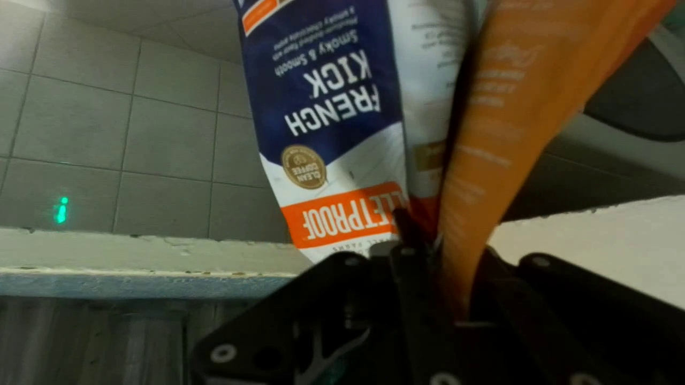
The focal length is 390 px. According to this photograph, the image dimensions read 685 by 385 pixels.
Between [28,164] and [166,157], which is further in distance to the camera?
[166,157]

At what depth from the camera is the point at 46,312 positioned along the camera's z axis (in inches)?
12.59

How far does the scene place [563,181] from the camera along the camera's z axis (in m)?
0.388

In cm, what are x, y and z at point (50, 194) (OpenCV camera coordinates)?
(-33.9, 0.0, 45.4)

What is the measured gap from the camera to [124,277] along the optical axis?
21.9cm

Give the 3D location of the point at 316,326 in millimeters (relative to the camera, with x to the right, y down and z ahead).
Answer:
(-7, 34, 102)

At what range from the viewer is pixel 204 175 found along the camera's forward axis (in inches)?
21.55

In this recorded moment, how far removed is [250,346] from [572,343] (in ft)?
0.219

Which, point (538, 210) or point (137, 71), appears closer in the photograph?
point (538, 210)

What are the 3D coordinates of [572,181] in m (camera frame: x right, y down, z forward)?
(0.226, -0.013, 0.389)

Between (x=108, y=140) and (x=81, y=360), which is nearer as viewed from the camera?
(x=81, y=360)

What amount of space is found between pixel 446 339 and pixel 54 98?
0.577m

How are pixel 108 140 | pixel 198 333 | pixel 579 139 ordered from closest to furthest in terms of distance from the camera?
pixel 579 139, pixel 198 333, pixel 108 140

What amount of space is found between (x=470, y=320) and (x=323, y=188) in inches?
3.34

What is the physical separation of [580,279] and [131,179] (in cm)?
51.7

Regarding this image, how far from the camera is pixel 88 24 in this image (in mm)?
537

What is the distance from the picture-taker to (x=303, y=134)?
0.543ft

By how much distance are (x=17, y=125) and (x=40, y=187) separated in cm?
8.1

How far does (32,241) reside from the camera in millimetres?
192

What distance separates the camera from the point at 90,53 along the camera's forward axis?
0.526 m

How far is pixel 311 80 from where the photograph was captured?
0.510 ft

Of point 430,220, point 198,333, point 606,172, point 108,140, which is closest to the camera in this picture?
point 430,220

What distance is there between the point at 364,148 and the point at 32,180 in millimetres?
468
